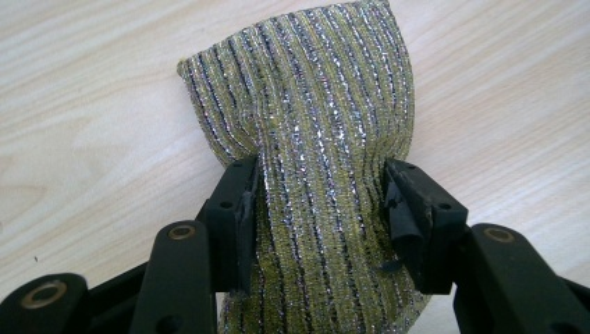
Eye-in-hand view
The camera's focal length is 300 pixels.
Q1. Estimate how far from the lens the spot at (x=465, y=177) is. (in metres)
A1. 0.136 metres

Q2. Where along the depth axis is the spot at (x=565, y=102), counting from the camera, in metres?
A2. 0.139 metres

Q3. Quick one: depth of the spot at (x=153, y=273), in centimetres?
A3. 5.7 centimetres

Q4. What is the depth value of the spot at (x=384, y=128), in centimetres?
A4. 9.9 centimetres

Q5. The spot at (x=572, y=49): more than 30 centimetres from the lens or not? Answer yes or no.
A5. no

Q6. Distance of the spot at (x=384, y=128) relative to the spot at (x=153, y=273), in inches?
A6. 3.0 inches

